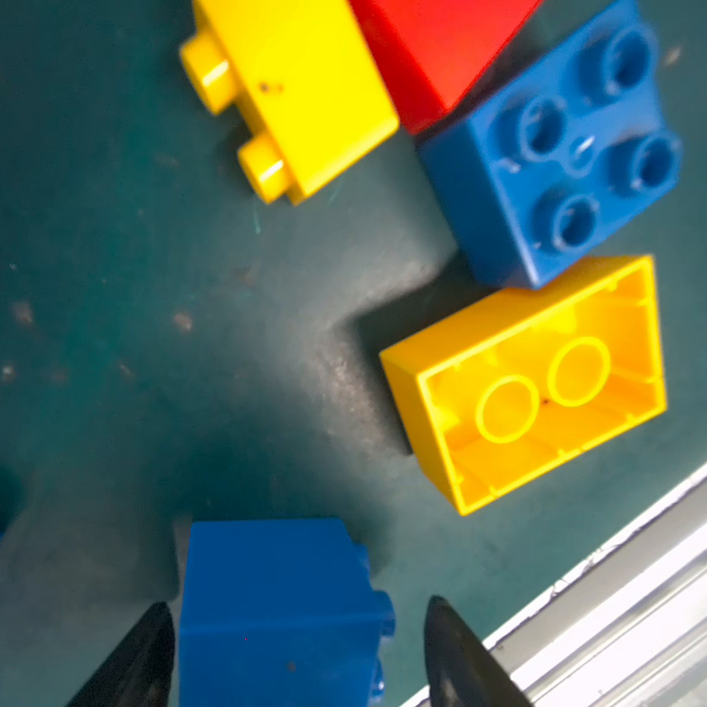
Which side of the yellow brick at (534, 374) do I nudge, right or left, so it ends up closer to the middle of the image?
right
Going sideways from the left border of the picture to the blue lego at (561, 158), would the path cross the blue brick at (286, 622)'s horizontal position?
yes
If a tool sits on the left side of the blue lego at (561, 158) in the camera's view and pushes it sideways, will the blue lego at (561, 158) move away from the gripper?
yes
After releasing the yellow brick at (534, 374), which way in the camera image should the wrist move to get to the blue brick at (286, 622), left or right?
left
